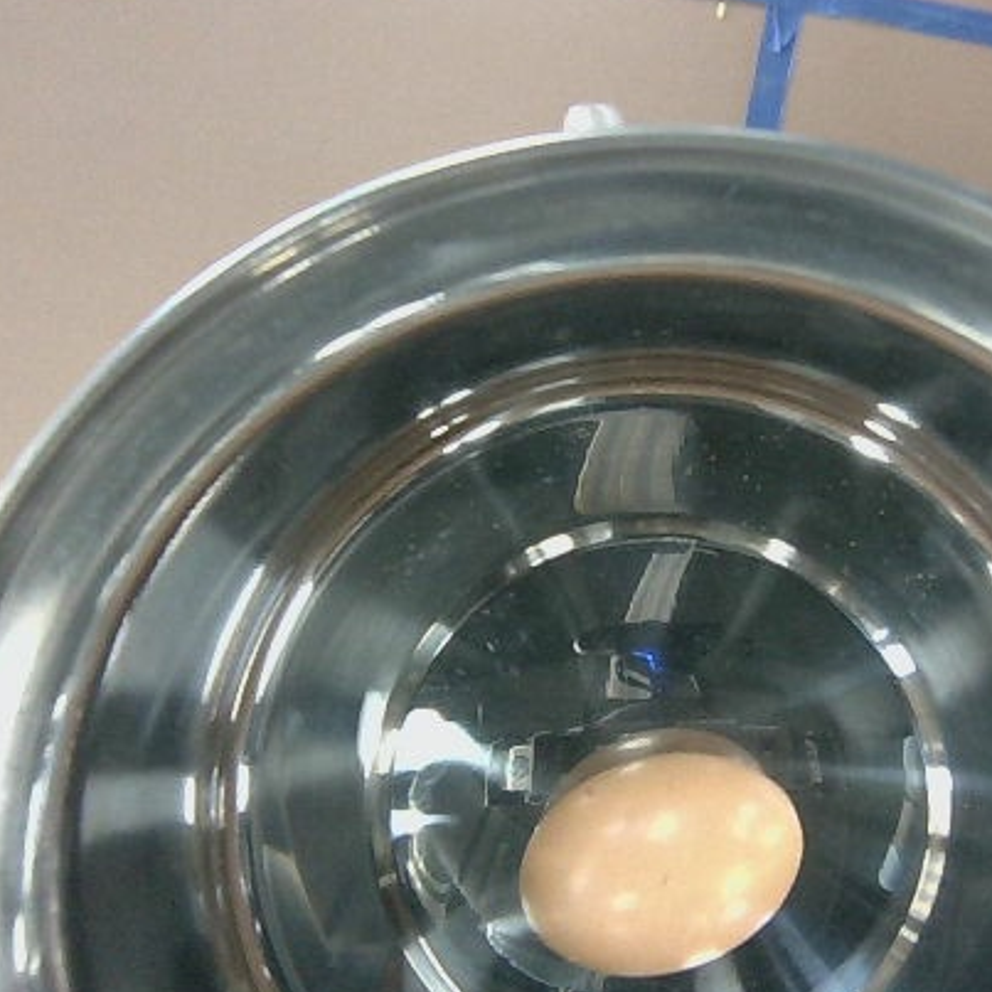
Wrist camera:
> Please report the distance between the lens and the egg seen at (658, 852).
230 millimeters
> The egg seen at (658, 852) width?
61 millimeters
